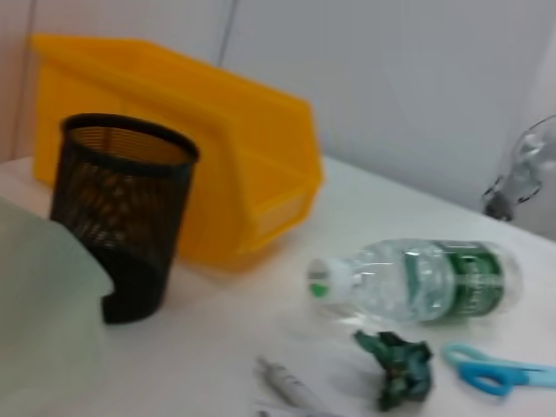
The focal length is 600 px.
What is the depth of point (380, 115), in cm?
81.8
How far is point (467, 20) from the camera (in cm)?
75.8
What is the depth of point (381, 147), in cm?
82.8
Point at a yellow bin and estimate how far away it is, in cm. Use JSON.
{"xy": [257, 174], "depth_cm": 52.8}
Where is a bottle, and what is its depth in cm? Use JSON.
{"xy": [407, 280], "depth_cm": 42.3}
